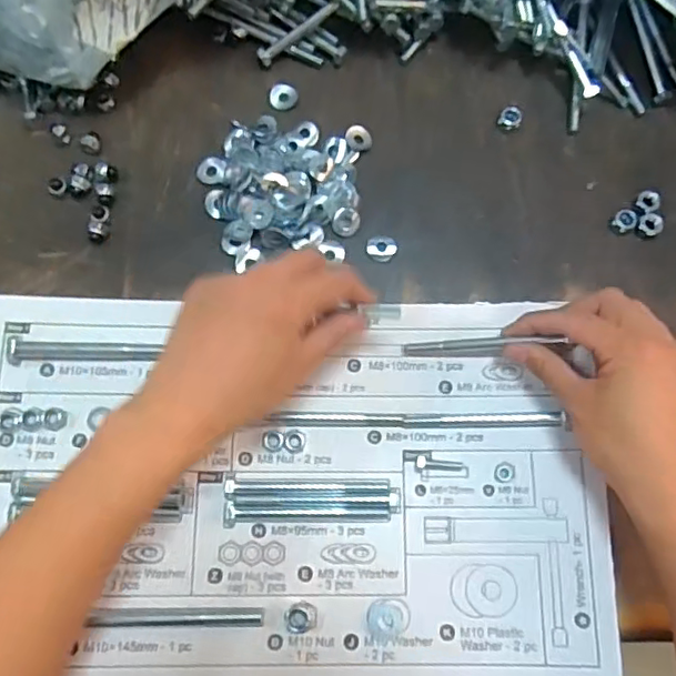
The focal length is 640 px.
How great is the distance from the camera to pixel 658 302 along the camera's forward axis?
0.446m

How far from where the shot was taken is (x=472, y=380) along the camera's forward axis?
42.4cm

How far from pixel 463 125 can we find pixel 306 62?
0.416ft

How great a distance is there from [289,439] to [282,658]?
0.425 ft

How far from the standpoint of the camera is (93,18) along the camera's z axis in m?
0.412

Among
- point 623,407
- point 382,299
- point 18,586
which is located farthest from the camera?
point 382,299

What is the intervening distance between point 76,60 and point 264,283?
22.2cm

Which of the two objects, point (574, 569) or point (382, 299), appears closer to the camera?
point (574, 569)

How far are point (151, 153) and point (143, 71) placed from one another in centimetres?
6.8

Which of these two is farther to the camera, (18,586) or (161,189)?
(161,189)

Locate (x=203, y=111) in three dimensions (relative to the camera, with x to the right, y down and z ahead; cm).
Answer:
(-9.9, -16.6, 47.4)

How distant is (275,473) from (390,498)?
0.244ft

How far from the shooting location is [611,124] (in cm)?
48.1

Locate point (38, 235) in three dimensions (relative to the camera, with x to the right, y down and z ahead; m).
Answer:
(-0.209, -0.071, 0.451)

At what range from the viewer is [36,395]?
0.413m

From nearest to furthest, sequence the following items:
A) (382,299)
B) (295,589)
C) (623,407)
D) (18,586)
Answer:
1. (18,586)
2. (623,407)
3. (295,589)
4. (382,299)

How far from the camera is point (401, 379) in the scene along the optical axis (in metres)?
0.424

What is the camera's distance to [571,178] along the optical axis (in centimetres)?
46.7

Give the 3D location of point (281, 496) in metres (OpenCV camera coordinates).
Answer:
(-0.036, 0.100, 0.405)

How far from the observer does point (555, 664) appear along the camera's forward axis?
376 millimetres

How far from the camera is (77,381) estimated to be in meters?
0.418

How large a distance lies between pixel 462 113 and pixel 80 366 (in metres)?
0.325
